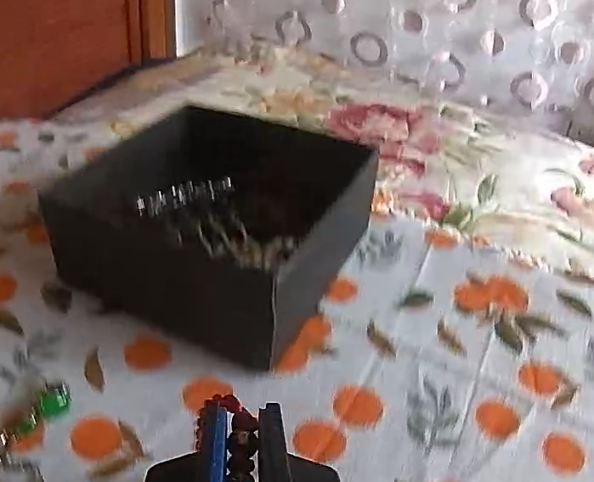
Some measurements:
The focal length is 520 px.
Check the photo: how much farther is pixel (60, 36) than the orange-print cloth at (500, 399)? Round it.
Pixel (60, 36) is 83 cm farther back.

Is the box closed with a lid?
No, it's open.

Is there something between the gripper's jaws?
Yes, dark and red beads are between the jaws.

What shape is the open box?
Square

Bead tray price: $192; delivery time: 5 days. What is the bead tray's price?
$192

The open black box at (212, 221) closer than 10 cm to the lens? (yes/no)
No

